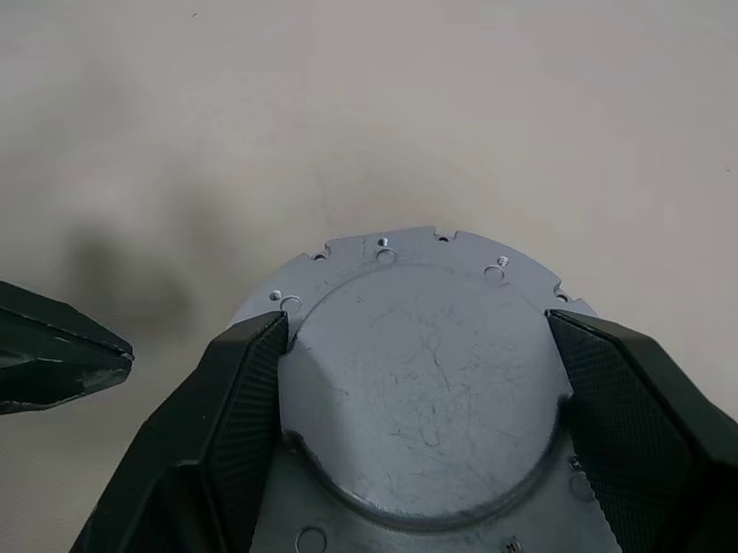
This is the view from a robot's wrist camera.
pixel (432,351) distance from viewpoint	9 centimeters
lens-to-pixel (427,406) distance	8 centimeters
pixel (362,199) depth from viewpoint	17 centimeters
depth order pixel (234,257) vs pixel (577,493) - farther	pixel (234,257)
